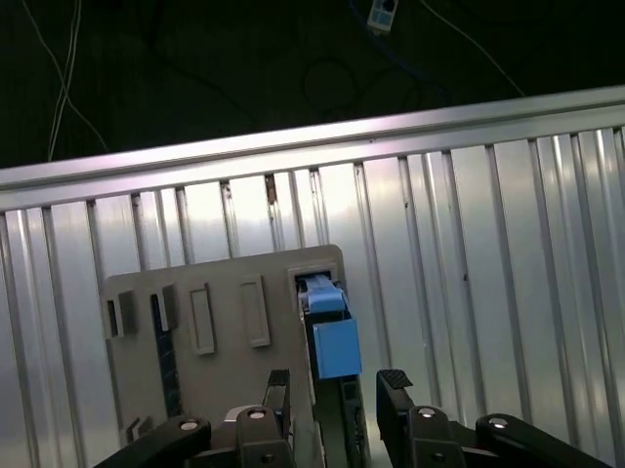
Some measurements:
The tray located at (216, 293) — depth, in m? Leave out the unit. 0.332
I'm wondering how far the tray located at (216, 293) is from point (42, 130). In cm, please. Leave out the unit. 119.0
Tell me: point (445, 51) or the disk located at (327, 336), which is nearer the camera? disk located at (327, 336)
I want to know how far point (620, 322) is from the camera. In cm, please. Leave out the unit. 34.7
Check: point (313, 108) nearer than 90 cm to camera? No.
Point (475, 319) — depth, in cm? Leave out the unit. 34.5
